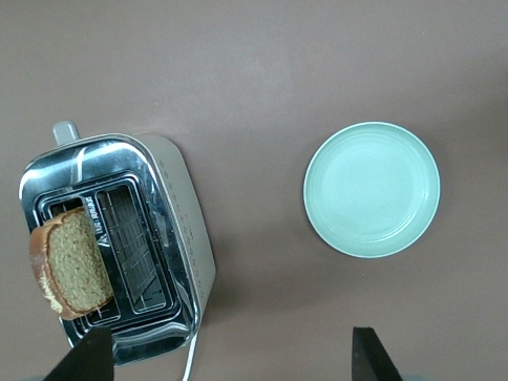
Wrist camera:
### Is the slice at (68, 266) right of the gripper or left of it? Reply in plain English.
Aligning the TCP with the slice at (68, 266) requires a shift to the left.

### Is the toaster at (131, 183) right of the gripper or left of it? Reply in plain English.
Aligning the TCP with the toaster requires a shift to the left.

### To get the toaster straight ahead of the gripper, up or down in its camera view? Reply in plain English.
In the gripper's camera frame, the direction toward the toaster is up.

